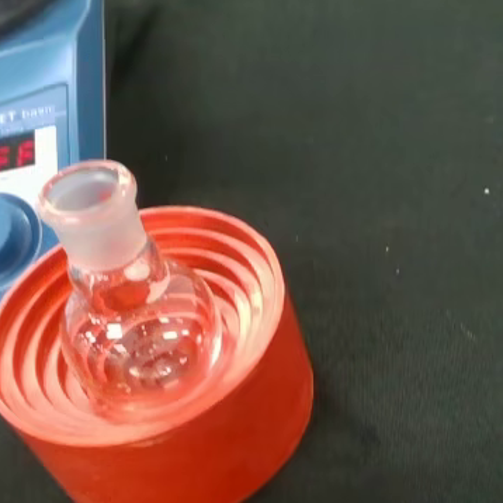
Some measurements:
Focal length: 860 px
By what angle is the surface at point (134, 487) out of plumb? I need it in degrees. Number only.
0
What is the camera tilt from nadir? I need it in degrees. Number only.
47
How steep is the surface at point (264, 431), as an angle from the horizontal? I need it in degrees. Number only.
90
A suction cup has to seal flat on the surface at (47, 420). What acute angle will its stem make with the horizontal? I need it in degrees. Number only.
48
